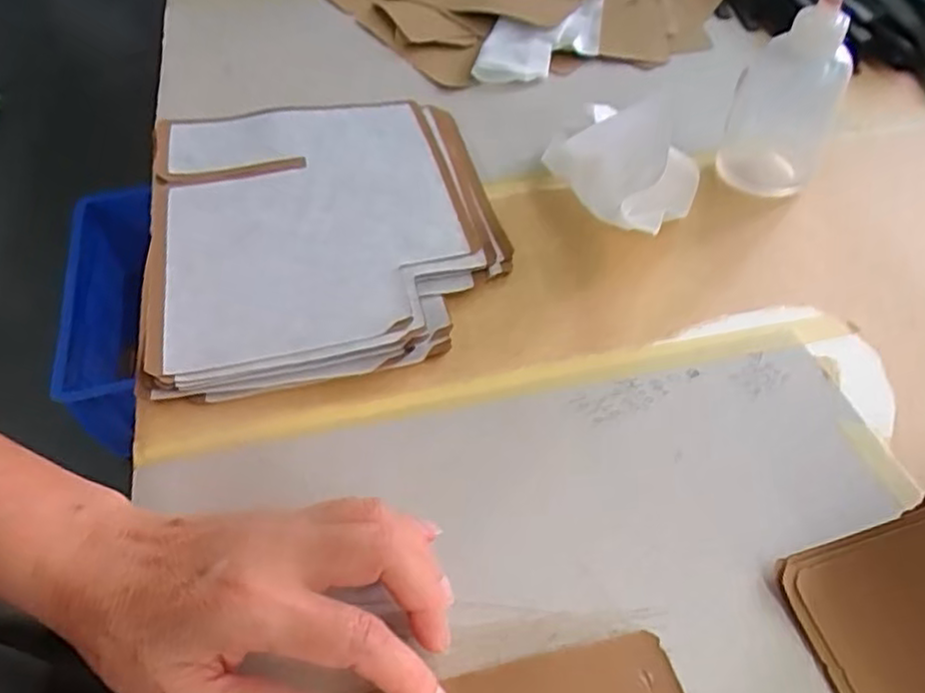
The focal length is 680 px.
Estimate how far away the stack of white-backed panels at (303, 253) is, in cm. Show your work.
Edge pixels: (146, 256), (512, 256)
Actual size: about 23.7 cm
Size in the image = 512 - 146 = 366 px
Distance from the camera = focal length * actual size / size in the image = 680 * 23.7 / 366 = 44.0 cm
